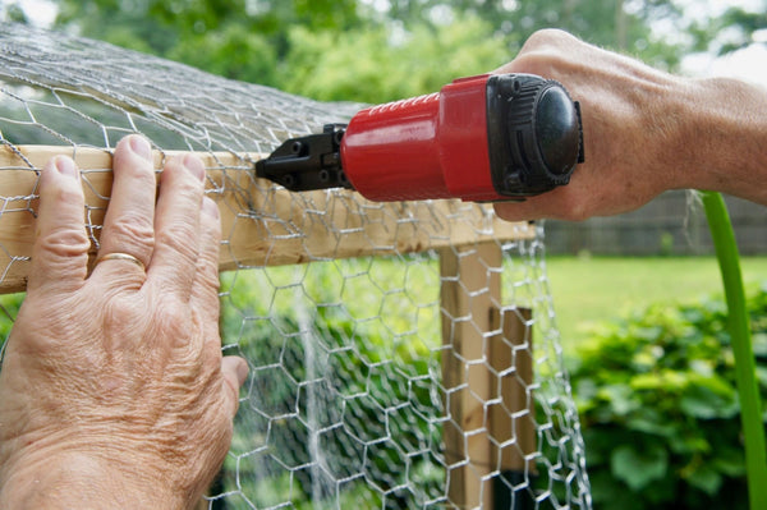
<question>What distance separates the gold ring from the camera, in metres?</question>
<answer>0.429 m</answer>
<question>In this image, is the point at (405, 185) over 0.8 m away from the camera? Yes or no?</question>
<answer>No</answer>
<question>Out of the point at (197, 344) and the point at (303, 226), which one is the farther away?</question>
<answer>The point at (303, 226)</answer>
